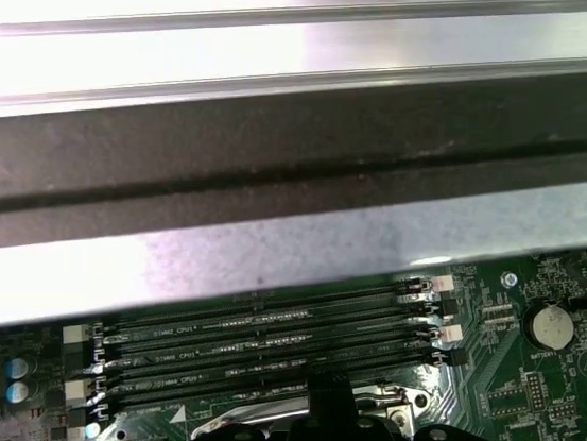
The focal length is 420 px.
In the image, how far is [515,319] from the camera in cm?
19.2

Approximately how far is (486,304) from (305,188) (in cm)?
18.1

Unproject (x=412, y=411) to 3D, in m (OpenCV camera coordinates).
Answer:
(0.051, 0.082, 0.177)

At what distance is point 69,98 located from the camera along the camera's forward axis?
214mm

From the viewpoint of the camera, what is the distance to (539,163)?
0.043 meters

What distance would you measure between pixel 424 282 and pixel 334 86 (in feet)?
0.369

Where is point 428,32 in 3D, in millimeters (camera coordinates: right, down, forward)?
(75, -105, 234)

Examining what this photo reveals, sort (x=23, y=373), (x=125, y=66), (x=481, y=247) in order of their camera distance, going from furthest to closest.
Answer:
1. (x=125, y=66)
2. (x=23, y=373)
3. (x=481, y=247)

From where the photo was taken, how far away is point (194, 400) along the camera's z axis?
6.86 inches

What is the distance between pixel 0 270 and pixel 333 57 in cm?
21.6

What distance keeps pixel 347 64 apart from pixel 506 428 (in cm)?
19.4

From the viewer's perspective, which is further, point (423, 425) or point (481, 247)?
point (423, 425)

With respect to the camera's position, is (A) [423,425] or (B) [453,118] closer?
(B) [453,118]

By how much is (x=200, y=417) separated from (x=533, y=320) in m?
0.153

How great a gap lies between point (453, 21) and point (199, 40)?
0.142 m

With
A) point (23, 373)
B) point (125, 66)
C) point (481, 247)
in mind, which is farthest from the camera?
point (125, 66)

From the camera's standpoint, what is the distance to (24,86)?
0.213 m

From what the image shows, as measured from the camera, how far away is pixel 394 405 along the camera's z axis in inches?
6.96

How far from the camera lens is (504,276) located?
193 mm

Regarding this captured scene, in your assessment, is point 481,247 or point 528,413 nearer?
point 481,247

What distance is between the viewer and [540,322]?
0.611ft

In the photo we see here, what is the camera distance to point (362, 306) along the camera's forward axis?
0.608ft

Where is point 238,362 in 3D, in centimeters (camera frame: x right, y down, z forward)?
(-2.3, 6.0, 17.7)
